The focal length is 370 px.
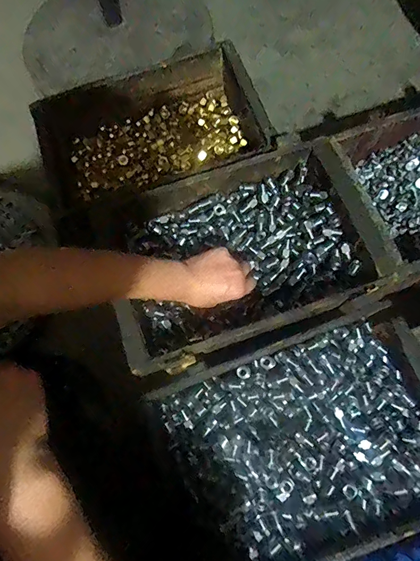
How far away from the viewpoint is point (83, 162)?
675mm

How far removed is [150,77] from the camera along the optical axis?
0.643m

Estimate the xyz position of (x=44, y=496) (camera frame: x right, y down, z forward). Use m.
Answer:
(-0.106, 0.139, 0.240)

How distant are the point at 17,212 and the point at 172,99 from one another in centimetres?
36.8

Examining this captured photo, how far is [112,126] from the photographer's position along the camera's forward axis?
2.250 ft

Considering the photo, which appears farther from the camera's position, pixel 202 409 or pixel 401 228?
pixel 401 228

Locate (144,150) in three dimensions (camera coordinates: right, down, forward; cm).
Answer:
(-11.4, -22.7, 65.3)

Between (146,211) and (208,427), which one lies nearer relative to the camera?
(208,427)

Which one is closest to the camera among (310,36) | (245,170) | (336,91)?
(245,170)

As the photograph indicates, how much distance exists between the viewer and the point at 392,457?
452mm

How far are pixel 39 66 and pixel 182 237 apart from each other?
575mm

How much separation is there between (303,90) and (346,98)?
0.090m

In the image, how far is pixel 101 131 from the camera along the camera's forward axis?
68.6cm

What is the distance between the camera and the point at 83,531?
0.802 feet

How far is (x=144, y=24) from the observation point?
0.787 metres

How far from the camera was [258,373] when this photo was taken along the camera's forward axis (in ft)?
1.580

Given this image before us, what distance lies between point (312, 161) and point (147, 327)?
1.108 feet

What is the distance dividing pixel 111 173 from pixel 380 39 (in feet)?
2.061

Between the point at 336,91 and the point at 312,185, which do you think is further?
the point at 336,91

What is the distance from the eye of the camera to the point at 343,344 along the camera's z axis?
0.493 meters

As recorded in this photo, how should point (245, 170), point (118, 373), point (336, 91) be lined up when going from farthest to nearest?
point (336, 91), point (245, 170), point (118, 373)

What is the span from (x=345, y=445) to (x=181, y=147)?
1.726ft

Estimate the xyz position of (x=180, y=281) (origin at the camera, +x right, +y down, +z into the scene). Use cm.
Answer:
(-3.5, 0.2, 44.6)
